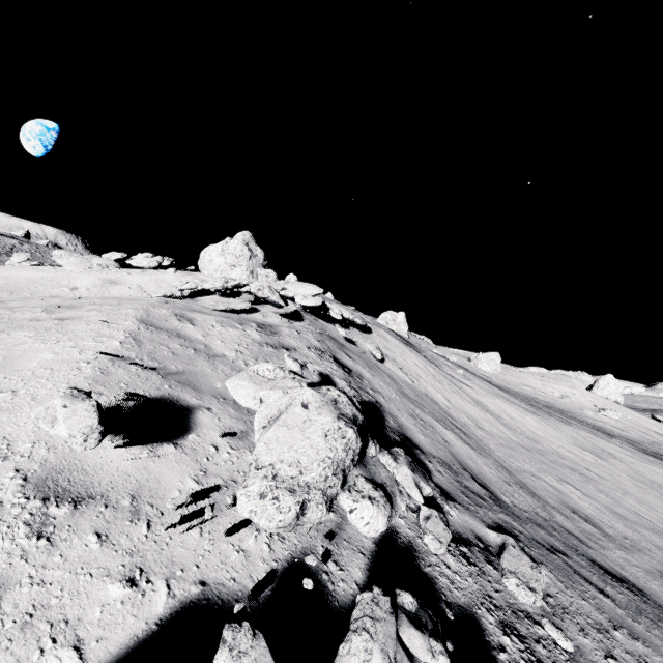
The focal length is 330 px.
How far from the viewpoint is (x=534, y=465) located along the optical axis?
1034 centimetres

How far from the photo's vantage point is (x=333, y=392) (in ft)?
12.7

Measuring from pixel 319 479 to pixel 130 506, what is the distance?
1.49 metres

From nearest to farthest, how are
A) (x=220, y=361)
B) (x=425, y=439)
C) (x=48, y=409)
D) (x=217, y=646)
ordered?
(x=217, y=646)
(x=48, y=409)
(x=220, y=361)
(x=425, y=439)

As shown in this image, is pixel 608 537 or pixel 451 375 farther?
pixel 451 375

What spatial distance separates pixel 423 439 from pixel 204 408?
4502 millimetres

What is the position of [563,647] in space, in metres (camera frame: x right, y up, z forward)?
(2.32, -3.18, 3.33)

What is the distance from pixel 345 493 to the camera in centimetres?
292

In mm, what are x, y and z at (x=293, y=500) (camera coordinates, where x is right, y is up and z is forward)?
(-276, -1236, 2420)

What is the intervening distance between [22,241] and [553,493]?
94463 millimetres

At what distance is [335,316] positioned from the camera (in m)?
12.3

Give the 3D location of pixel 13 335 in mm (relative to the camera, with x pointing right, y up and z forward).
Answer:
(-4733, -54, 4941)

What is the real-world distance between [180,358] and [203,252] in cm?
1224

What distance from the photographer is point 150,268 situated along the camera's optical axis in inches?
634

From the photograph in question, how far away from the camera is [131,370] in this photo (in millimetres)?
4281

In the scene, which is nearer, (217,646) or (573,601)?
(217,646)

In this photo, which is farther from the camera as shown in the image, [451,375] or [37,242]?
[37,242]

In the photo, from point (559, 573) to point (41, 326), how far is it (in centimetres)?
866

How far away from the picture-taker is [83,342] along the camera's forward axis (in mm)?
4758

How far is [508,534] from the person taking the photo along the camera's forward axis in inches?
196

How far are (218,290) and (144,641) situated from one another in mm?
10606

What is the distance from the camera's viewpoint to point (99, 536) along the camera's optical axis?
2.31 meters

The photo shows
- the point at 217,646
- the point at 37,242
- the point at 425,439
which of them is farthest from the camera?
the point at 37,242
